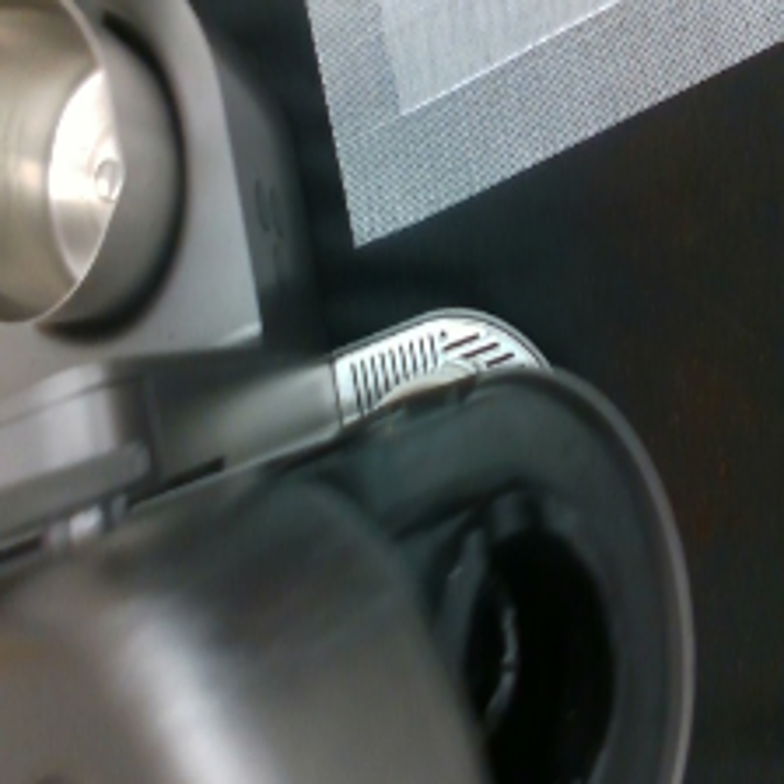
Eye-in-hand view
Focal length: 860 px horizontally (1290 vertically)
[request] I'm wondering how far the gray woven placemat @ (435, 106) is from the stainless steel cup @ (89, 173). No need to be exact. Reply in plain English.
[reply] From the stainless steel cup @ (89, 173) to the gray woven placemat @ (435, 106) it is 19 centimeters.
